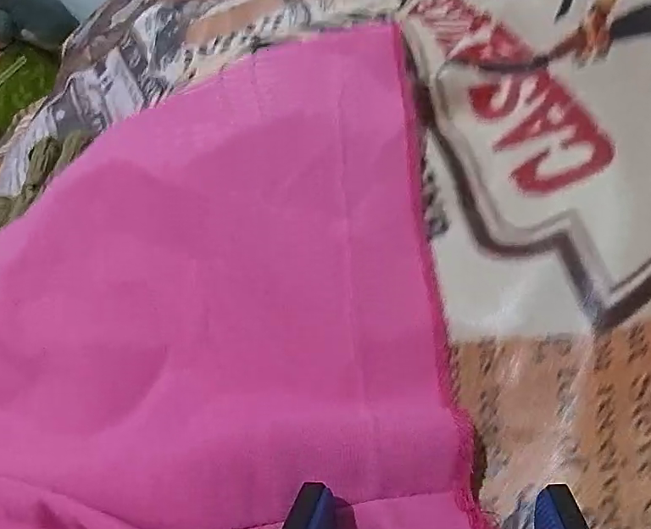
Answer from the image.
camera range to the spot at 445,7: 313 millimeters
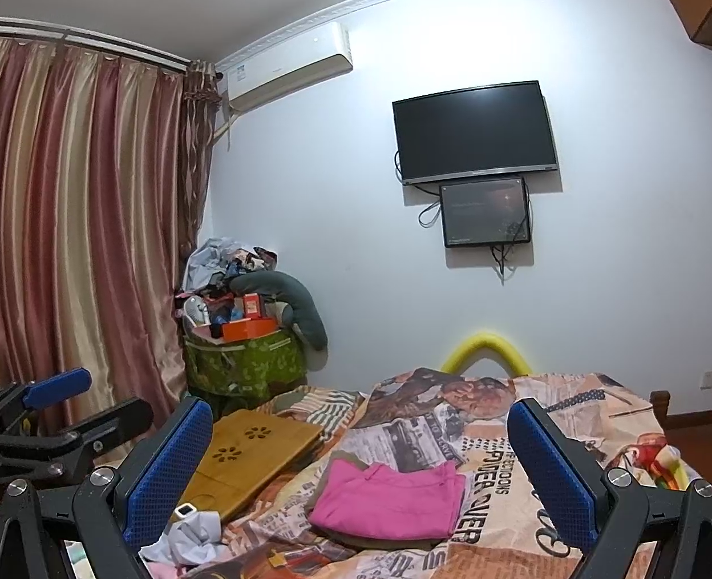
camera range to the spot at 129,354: 1511 millimeters
